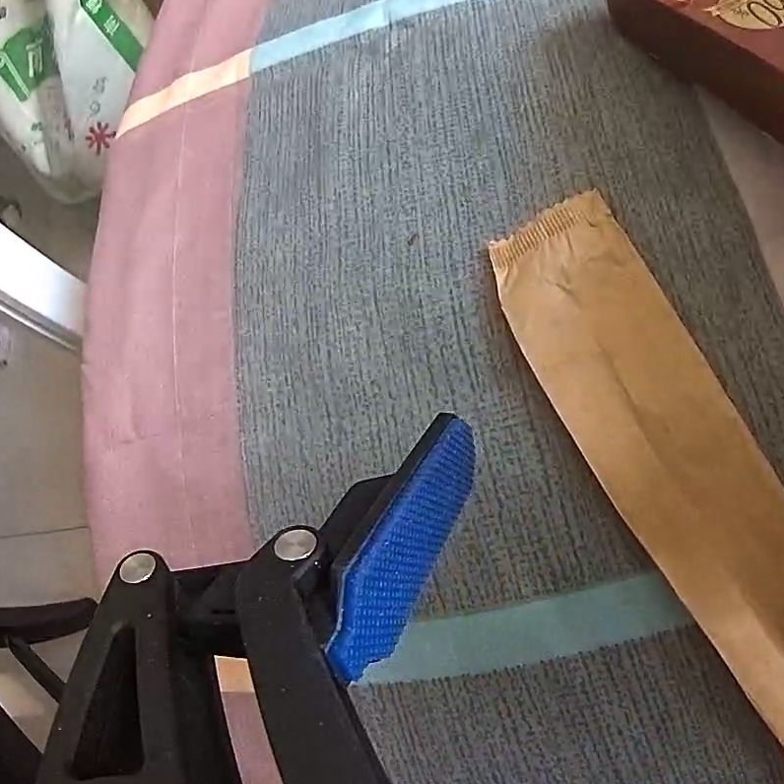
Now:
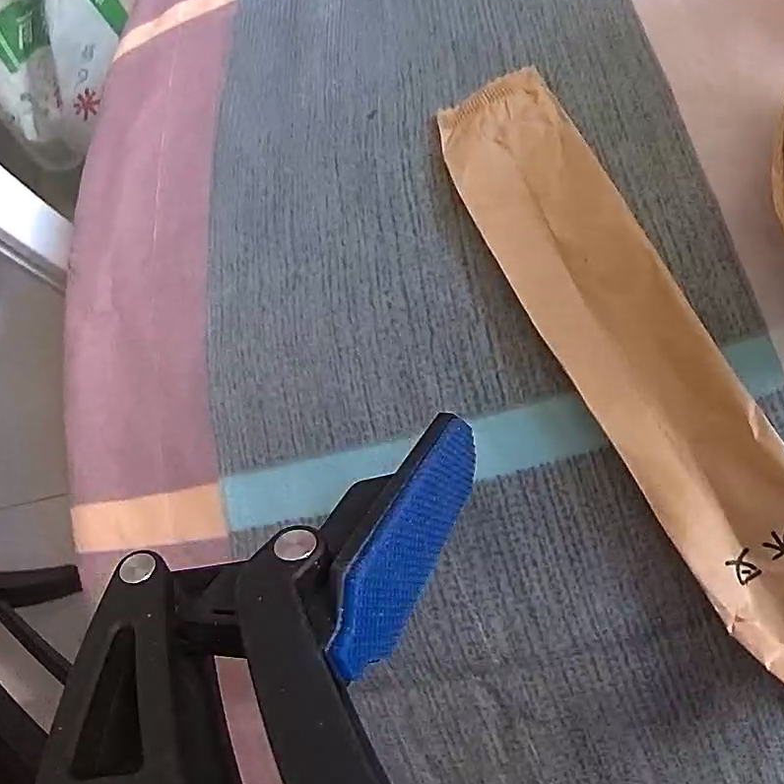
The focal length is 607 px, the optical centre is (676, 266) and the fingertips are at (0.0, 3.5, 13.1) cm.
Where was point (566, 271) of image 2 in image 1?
[646, 442]
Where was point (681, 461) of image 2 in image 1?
[767, 633]
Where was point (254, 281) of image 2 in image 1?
[293, 429]
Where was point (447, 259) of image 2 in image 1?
[512, 424]
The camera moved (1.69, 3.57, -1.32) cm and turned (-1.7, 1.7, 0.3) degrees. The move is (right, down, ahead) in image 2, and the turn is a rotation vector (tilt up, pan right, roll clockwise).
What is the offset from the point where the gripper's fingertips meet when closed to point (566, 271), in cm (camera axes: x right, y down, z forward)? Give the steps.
Same point in image 1: (646, 442)
Lens distortion: small
Corrected for the turn = (646, 442) rotated by (1.7, -1.7, -0.3) degrees = (629, 423)
Shift in y = 423 - 271 = 152 px
Pixels from centre = 423 - 266 = 157 px
Depth = (focal length * move down - pixels from centre * move ahead) / shift = (607 * 3.57 - 157 * (-1.32)) / 152 = (2166.99 - (-207.24)) / 152 = 2374.23 / 152 = 15.6 cm
Right of the camera = (x - centre x) * depth / focal length = (566 - 676) * 15.6 / 607 = -2.8 cm
Down from the camera = (y - centre y) * depth / focal length = (271 - 266) * 15.6 / 607 = 0.1 cm
From the fingertips = (right, down, depth) - fingertips = (-2.8, 0.1, 15.6) - (0.0, 3.5, 13.1) = (-2.8, -3.4, 2.5) cm
Between the fingers? no
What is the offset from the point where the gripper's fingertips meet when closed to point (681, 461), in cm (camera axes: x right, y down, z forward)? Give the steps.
Same point in image 1: (767, 633)
Lens distortion: too large to triangulate
Estimated depth ≈ 13.5 cm
Right of the camera ≈ 0.1 cm
Down from the camera ≈ 4.5 cm
From the fingertips = (right, down, depth) - fingertips = (0.1, 4.5, 13.5) - (0.0, 3.5, 13.1) = (0.1, 1.0, 0.4) cm
Between the fingers? maybe
